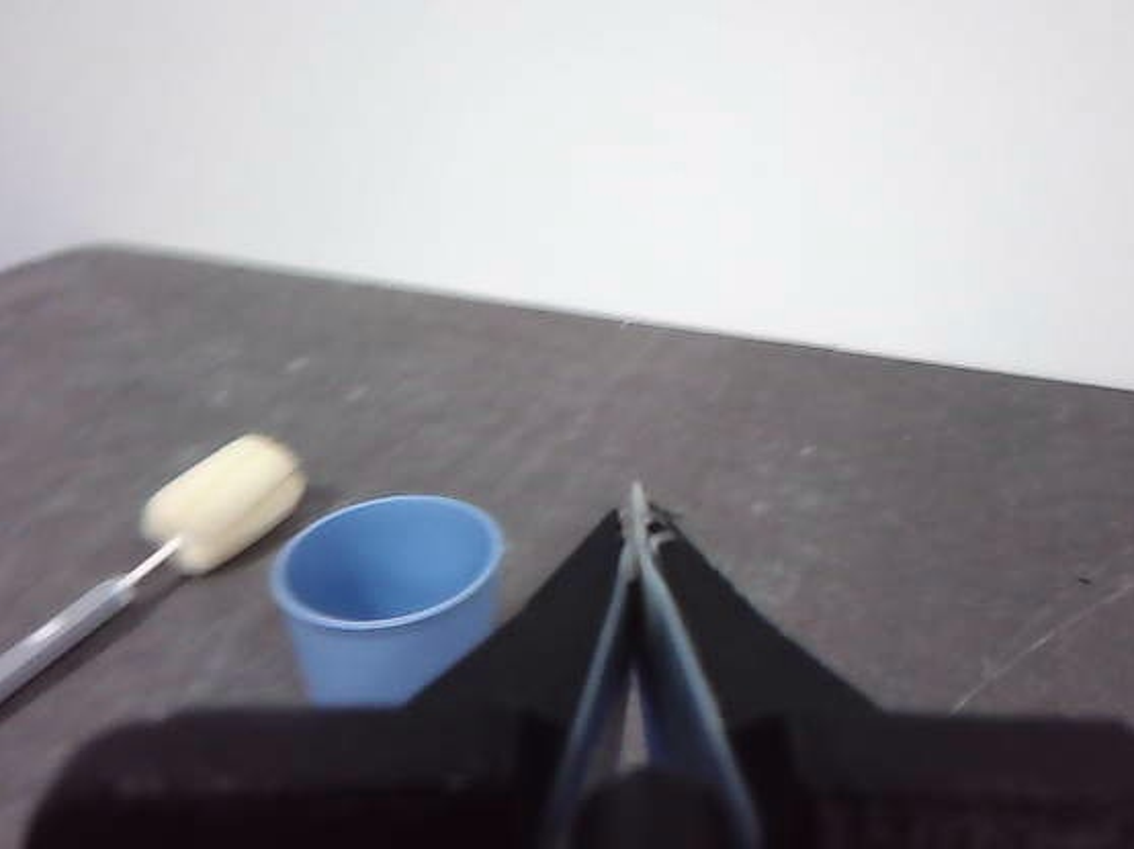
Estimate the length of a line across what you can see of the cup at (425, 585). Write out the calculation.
Physical size ≈ 7.7 cm
Edges: (290, 634), (502, 558)
Apparent size = sqrt((502 - 290)^2 + (634 - 558)^2) = 225 px
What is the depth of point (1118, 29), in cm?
62.9
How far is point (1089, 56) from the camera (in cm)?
64.1
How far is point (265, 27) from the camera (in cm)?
82.9
